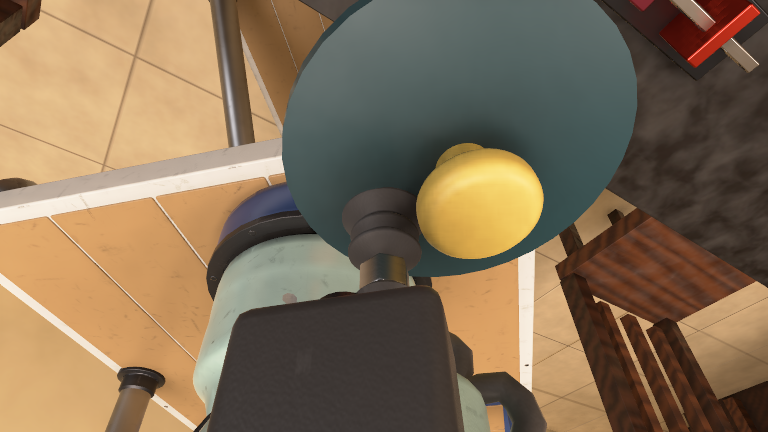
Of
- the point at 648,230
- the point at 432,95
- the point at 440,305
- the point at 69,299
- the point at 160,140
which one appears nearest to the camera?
the point at 440,305

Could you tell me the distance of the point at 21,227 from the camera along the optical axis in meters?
0.36

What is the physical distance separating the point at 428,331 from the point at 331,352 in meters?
0.01

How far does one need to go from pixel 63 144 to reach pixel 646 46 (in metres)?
1.63

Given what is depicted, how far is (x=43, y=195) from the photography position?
13.84 inches

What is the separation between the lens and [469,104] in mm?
113

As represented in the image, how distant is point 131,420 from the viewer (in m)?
0.49

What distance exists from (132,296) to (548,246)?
66.65 inches

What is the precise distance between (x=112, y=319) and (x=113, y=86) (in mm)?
1128

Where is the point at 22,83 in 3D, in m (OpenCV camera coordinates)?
(-1.032, -0.378, 1.329)

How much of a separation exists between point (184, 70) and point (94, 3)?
25.1 centimetres

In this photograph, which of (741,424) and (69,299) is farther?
(741,424)

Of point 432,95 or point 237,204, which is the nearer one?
point 432,95

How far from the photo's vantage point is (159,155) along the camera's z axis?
1.52 m

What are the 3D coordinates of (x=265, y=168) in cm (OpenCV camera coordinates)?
(-8.3, -3.3, 32.8)

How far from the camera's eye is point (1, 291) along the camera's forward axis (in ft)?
6.25

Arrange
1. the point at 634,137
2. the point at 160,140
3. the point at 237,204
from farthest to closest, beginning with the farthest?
the point at 160,140, the point at 634,137, the point at 237,204

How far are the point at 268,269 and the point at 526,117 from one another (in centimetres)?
21.2

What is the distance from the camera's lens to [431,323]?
62 millimetres

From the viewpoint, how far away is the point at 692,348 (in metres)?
2.47

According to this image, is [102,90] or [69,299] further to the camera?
[102,90]

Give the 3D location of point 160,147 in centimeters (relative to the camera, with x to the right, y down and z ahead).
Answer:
(-71.7, -22.0, 149.4)

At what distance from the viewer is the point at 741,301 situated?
2165 mm
